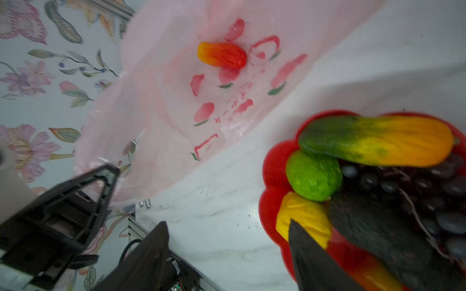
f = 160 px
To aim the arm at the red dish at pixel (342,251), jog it 172 mm right and 163 mm down.
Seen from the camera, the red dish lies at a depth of 246 mm.
